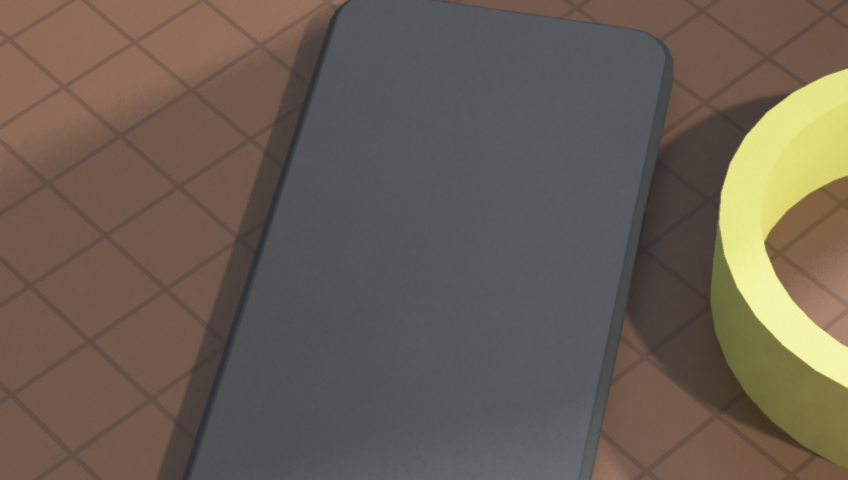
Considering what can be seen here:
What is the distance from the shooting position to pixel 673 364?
53.6cm

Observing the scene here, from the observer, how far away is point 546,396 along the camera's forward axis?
1.710 feet

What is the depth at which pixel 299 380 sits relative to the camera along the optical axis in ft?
1.719

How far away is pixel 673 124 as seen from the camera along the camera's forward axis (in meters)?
0.577

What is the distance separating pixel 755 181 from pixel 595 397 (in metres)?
0.054

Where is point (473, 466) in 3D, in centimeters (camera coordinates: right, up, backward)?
(0.9, -4.2, -51.1)

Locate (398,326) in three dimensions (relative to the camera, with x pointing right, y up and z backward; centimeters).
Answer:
(-0.5, -1.7, -53.2)

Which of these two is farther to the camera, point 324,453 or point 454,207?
point 454,207

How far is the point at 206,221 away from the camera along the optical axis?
561mm

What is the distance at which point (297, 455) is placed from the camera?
1.682 ft

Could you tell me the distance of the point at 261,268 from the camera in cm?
54.2

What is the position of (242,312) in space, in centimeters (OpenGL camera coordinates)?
(-3.6, -1.4, -53.5)

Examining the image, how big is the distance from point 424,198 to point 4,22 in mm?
110

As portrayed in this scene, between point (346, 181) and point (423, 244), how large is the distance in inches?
0.91

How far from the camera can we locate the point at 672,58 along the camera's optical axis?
0.580 metres

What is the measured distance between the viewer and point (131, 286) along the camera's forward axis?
55.0cm

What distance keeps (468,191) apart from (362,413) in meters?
0.060

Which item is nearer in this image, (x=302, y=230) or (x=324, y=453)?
(x=324, y=453)

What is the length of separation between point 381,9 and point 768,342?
0.413 feet

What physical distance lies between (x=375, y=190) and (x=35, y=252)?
2.78 inches
